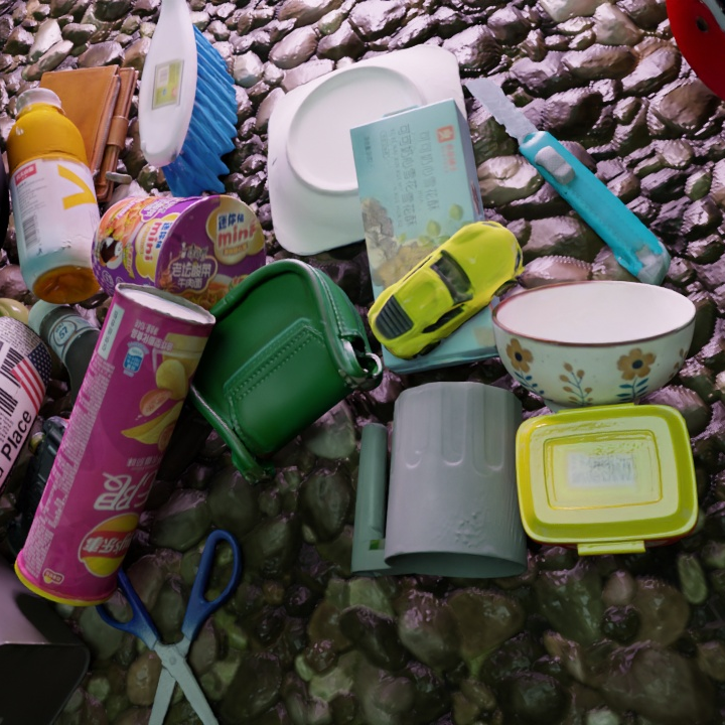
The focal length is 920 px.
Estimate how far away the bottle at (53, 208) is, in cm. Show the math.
Opposite edges: (40, 87), (67, 303)
True span ≈ 17.9 cm
Apparent span = √((67 − 40)² + (303 − 87)²) = 218 px
Depth = focal length × true span ÷ apparent span = 920 × 17.9 ÷ 218 = 75.5 cm
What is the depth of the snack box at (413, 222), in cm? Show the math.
Opposite edges: (406, 111), (444, 368)
True span ≈ 17.5 cm
Apparent span = √((444 − 406)² + (368 − 111)²) = 260 px
Depth = focal length × true span ÷ apparent span = 920 × 17.5 ÷ 260 = 61.9 cm
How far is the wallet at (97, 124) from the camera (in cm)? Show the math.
Opposite edges: (43, 73), (107, 199)
True span ≈ 12.7 cm
Apparent span = √((107 − 43)² + (199 − 73)²) = 141 px
Depth = focal length × true span ÷ apparent span = 920 × 12.7 ÷ 141 = 82.9 cm
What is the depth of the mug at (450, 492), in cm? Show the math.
Opposite edges: (439, 382), (439, 576)
True span ≈ 12.0 cm
Apparent span = 576 − 382 = 194 px
Depth = focal length × true span ÷ apparent span = 920 × 12.0 ÷ 194 = 56.9 cm
